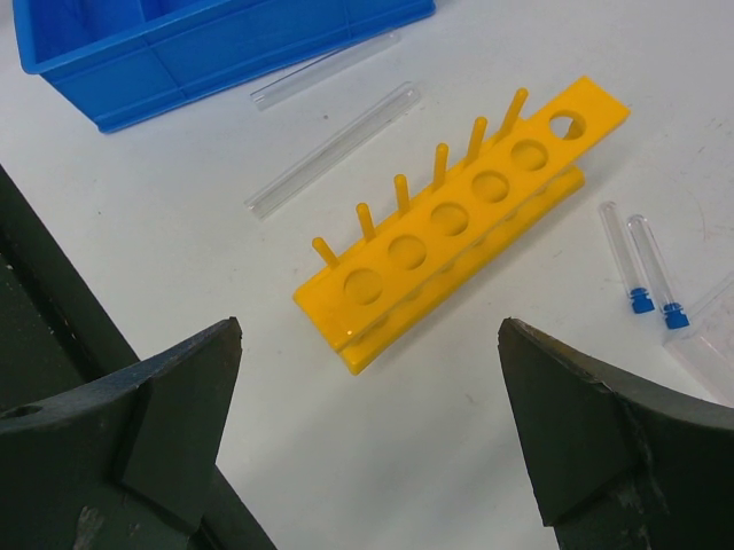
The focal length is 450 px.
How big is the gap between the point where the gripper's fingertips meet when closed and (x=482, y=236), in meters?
0.135

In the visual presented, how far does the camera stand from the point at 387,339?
12.53 inches

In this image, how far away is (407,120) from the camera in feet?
1.280

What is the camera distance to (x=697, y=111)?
1.198 ft

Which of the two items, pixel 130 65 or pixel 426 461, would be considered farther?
pixel 130 65

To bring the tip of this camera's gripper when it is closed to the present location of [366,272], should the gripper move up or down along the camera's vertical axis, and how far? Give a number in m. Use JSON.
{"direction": "up", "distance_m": 0.020}

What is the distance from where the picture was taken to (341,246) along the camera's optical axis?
360 millimetres

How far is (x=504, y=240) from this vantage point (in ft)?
1.091

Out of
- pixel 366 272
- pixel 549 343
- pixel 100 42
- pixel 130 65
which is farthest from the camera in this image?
pixel 130 65

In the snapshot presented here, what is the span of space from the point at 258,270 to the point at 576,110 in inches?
9.97

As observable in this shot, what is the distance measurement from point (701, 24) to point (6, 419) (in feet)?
1.747

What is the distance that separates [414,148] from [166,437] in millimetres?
329

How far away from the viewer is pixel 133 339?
35.4cm

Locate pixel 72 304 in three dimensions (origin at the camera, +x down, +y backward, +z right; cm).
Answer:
(2.2, -37.4, -25.3)

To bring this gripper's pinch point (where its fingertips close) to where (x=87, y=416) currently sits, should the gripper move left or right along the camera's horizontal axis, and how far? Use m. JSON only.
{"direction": "left", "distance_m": 0.045}

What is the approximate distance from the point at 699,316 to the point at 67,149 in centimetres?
55.1

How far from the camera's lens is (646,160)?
0.356m

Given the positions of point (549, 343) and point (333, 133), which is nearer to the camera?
point (549, 343)

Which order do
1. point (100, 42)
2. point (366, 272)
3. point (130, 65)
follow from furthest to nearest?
point (130, 65), point (100, 42), point (366, 272)

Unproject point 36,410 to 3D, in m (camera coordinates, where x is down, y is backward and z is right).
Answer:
(0.023, -0.077, -0.058)

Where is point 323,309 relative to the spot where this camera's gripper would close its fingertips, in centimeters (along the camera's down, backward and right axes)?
(0.1, -10.1, -2.6)

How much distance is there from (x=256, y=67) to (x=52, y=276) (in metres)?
0.259

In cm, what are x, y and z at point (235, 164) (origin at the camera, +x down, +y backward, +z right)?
(-10.0, -39.4, -12.0)

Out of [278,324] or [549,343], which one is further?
[278,324]

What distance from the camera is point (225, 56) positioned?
0.388m

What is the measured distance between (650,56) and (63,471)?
484 mm

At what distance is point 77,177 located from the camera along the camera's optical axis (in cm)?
40.8
